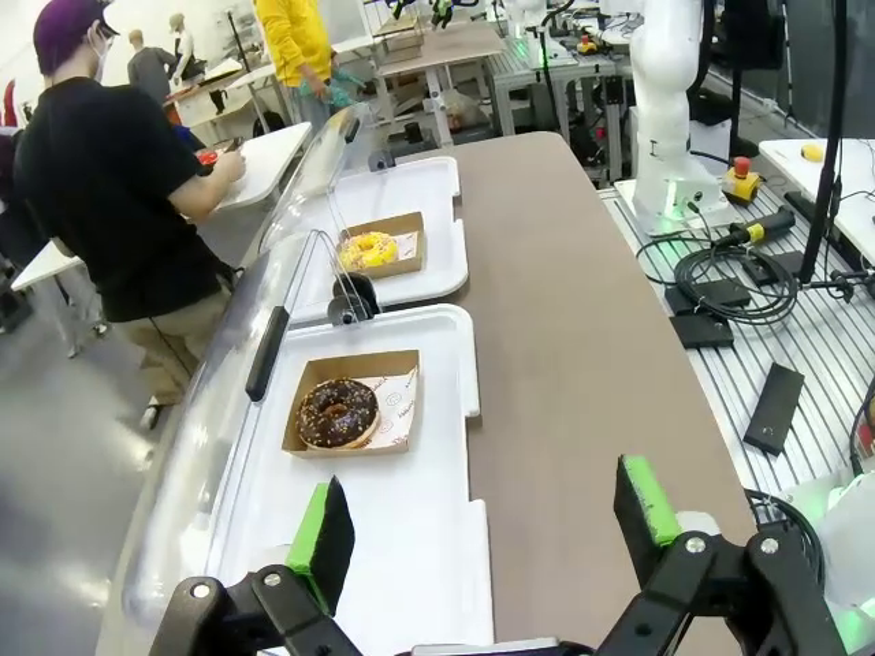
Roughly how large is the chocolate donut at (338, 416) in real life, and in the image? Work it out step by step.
Real size: about 8.9 cm
Opposite edges: (298, 414), (378, 414)
Size in pixels = 378 - 298 = 80 px
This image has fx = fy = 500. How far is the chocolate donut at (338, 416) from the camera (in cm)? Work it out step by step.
Depth = focal length * real size / size in pixels = 500 * 8.9 / 80 = 55.6 cm
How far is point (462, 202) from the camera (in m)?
0.868
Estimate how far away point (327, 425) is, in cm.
50.2
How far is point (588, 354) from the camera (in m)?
0.554
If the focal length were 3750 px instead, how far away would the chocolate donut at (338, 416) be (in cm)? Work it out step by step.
Depth = focal length * real size / size in pixels = 3750 * 8.9 / 80 = 417.2 cm
